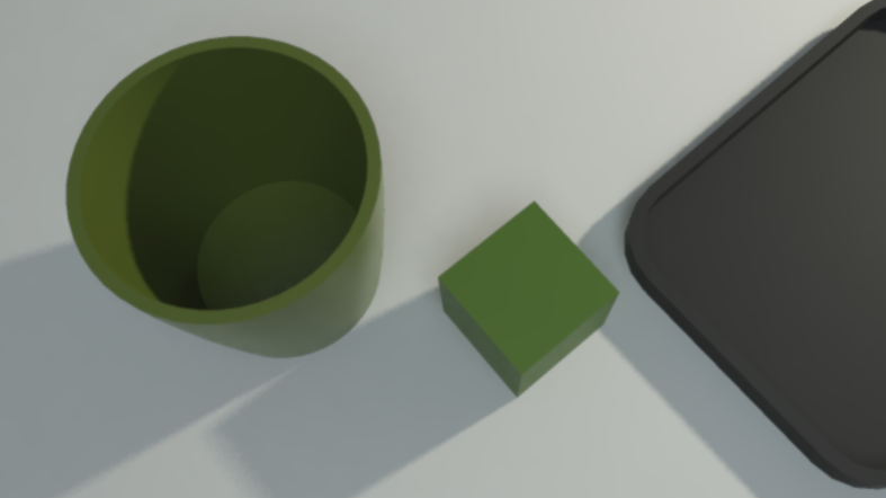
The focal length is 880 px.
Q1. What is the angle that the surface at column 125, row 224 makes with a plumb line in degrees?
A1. approx. 6°

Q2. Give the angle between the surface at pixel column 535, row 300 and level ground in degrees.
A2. approx. 0°

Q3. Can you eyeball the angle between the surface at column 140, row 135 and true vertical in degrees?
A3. approx. 5°

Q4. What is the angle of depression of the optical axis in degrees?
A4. approx. 71°

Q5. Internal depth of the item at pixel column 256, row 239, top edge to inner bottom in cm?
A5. approx. 7.3 centimeters

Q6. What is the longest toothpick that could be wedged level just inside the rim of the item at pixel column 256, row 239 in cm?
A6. approx. 7.5 centimeters

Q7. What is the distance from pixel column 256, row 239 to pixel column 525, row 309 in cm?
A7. approx. 10.2 centimeters

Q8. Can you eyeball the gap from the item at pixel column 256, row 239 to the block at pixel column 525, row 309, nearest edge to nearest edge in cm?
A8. approx. 1.9 centimeters

